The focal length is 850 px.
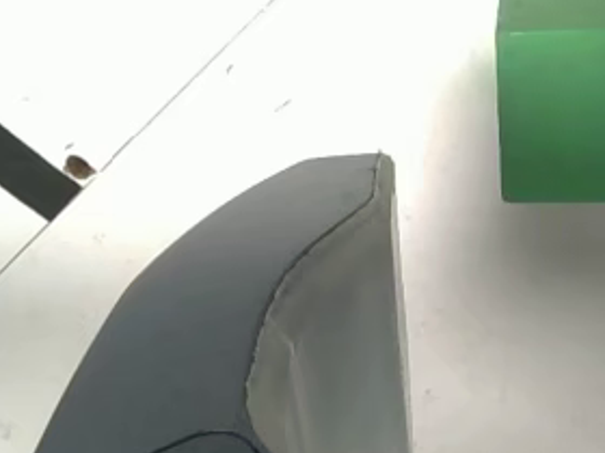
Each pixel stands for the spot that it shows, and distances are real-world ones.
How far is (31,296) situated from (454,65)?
166 millimetres

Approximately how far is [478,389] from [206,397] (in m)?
0.207

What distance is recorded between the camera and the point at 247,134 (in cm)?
23.5

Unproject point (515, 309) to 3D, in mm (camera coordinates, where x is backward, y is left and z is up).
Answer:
(-249, -64, -25)

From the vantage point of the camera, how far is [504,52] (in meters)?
0.163

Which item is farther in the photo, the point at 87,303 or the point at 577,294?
the point at 87,303

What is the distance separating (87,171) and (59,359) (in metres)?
0.086

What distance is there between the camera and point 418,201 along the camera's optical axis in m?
0.235

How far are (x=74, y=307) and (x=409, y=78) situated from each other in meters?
0.144

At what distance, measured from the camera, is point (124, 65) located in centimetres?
23.2

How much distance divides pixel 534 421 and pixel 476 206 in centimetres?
8.8

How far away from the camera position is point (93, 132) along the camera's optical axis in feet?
0.808

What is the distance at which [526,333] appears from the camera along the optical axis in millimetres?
253

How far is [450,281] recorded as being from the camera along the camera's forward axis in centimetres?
24.9

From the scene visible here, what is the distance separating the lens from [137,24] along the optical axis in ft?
0.732

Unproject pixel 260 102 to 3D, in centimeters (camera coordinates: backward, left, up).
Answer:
(-22.8, 1.1, 3.3)

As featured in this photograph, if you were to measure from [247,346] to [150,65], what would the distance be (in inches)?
6.28

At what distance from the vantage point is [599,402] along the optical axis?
263 mm

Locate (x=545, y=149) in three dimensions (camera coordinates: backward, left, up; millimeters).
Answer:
(-172, -51, 16)
